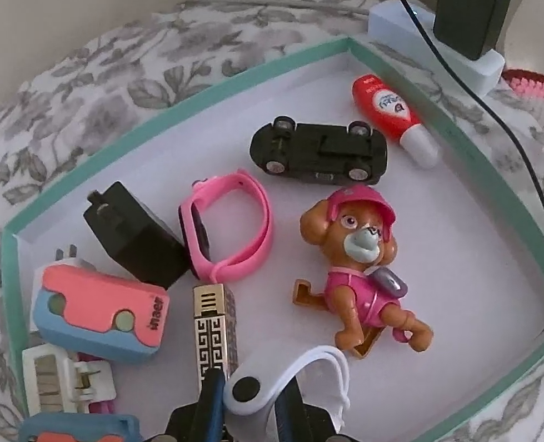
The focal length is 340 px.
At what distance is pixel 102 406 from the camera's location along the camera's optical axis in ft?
0.474

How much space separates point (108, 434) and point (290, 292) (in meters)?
0.109

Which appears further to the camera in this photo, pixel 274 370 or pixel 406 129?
pixel 406 129

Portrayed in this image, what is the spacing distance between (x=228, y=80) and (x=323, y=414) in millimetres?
200

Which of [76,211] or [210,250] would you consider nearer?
[210,250]

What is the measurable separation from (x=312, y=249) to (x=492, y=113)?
0.159 m

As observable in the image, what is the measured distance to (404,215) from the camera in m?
0.181

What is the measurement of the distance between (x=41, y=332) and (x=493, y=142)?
0.977ft

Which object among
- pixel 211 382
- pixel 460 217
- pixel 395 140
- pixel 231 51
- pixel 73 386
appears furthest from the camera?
pixel 231 51

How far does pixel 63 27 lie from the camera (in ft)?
1.175

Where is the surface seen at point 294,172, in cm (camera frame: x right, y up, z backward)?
(1.2, 2.6, -18.3)

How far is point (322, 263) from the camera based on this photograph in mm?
174

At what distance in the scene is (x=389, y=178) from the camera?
19.3cm

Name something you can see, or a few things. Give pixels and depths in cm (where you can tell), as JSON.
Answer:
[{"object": "black toy car", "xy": [320, 153], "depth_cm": 17.8}, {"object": "black charger", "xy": [133, 236], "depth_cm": 14.1}, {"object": "red-and-white tube", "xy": [392, 117], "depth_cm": 19.2}, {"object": "black adapter", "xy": [467, 13]}, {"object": "pink band", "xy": [233, 230]}, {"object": "teal-rimmed white tray", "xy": [8, 280], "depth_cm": 17.6}]

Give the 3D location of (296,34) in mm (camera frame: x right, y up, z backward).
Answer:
(24, 170, -276)

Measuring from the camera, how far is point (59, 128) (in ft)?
0.908

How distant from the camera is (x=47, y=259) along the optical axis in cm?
20.5

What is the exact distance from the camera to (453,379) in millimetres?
138
